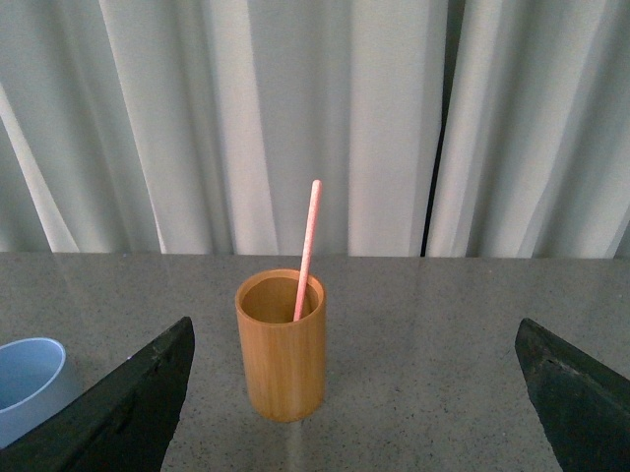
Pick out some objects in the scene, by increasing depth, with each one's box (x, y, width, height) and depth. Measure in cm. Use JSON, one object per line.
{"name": "orange cup", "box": [235, 268, 91, 154], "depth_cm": 33.4}
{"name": "light blue cup", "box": [0, 338, 82, 110], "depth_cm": 35.7}
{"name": "pink stick", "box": [293, 180, 29, 142], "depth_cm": 36.4}
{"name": "gray curtain", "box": [0, 0, 630, 258], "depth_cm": 55.2}

